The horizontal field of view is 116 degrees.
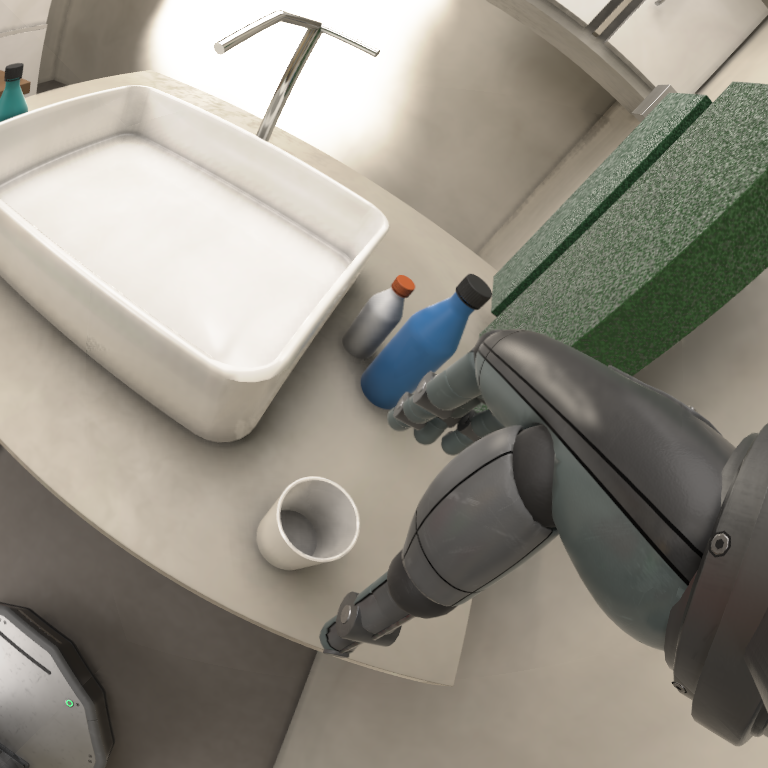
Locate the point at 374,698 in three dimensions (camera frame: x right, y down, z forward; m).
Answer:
(-0.021, 0.693, 0.637)

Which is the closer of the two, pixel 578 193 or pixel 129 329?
pixel 129 329

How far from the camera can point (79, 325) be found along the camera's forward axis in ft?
0.992

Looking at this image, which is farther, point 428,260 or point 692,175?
point 428,260

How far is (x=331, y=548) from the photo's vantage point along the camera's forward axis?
0.328 m

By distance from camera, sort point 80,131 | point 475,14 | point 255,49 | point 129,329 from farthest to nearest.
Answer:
point 255,49 > point 475,14 > point 80,131 > point 129,329

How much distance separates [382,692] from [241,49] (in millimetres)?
3104

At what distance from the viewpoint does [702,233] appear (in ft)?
0.840

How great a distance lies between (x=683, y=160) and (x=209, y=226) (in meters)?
0.692

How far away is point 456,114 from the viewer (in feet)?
5.651

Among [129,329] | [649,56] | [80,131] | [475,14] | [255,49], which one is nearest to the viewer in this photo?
[129,329]

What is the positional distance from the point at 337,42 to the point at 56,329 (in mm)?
2257

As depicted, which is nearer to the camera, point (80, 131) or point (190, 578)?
point (190, 578)

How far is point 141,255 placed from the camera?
42.6 cm

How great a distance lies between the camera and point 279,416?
17.25 inches

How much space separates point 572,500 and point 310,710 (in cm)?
118.5

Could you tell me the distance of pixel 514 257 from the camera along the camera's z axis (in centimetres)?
74.1

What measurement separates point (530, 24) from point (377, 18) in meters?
0.966

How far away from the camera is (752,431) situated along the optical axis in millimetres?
316

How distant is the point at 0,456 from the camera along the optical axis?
2.477 feet

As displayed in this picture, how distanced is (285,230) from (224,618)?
1073mm

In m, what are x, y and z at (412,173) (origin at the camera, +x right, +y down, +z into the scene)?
(0.171, -1.261, 2.036)

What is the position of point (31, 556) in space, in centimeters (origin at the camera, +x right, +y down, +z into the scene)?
(-103.1, 50.5, 68.6)
